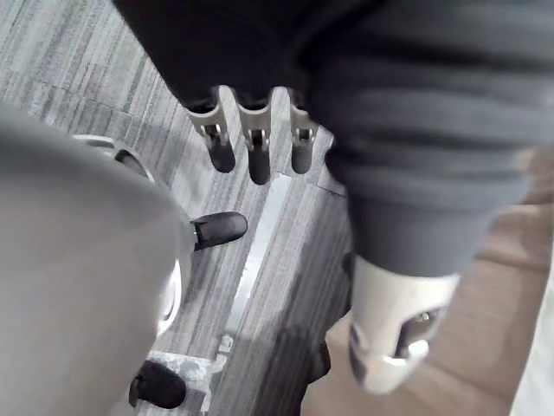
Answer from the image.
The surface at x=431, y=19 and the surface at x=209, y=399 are 0.737 m apart.
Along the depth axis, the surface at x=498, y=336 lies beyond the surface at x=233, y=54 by 0.210 m.
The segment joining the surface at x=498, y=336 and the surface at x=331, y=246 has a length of 0.404 m.
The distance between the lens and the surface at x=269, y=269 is 0.630 m.
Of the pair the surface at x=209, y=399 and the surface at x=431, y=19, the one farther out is the surface at x=209, y=399.
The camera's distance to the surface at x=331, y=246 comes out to 0.666 m.
